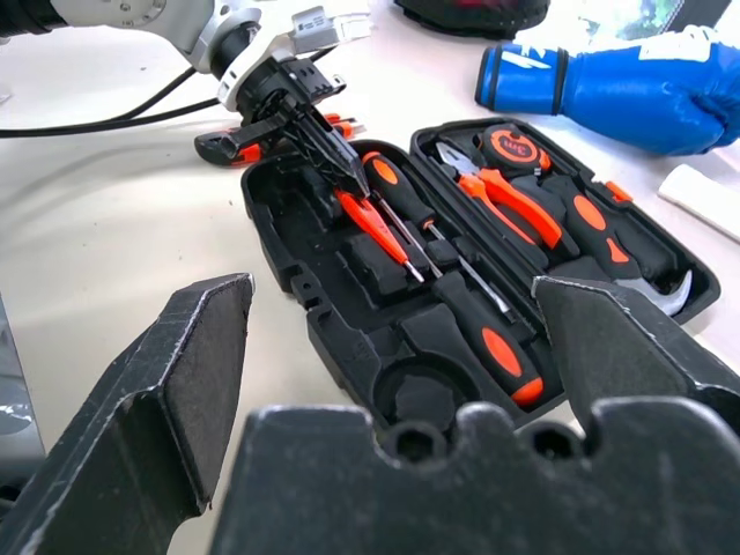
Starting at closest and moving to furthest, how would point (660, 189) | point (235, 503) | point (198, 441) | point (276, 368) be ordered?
point (235, 503)
point (198, 441)
point (276, 368)
point (660, 189)

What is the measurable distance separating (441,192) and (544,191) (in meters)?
0.087

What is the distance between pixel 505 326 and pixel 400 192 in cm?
12.1

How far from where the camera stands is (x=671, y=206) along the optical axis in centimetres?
37.9

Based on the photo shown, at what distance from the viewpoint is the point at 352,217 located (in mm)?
307

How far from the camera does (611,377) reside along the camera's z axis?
7.3cm

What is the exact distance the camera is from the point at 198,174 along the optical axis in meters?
0.332

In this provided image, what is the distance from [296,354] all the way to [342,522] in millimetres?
204

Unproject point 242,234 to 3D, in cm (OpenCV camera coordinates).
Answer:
(-8.0, -2.8, 29.8)

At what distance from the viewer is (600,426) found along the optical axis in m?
0.052

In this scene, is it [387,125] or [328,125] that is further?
[387,125]

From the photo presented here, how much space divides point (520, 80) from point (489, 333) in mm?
316

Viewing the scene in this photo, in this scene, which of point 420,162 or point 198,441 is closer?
point 198,441

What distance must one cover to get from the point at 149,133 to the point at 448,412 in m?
0.306

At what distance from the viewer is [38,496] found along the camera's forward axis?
2.04 inches

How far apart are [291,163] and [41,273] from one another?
6.69 inches

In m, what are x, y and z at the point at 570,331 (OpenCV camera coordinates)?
(0.039, 0.010, 0.086)

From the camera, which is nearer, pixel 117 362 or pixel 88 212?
pixel 117 362

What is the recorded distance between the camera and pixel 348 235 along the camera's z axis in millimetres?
312

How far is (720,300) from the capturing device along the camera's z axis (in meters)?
0.298

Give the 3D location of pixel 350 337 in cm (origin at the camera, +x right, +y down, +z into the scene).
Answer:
(-0.7, 3.2, 24.2)

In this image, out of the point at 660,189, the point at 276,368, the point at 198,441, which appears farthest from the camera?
the point at 660,189

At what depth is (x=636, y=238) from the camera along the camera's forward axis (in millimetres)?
335
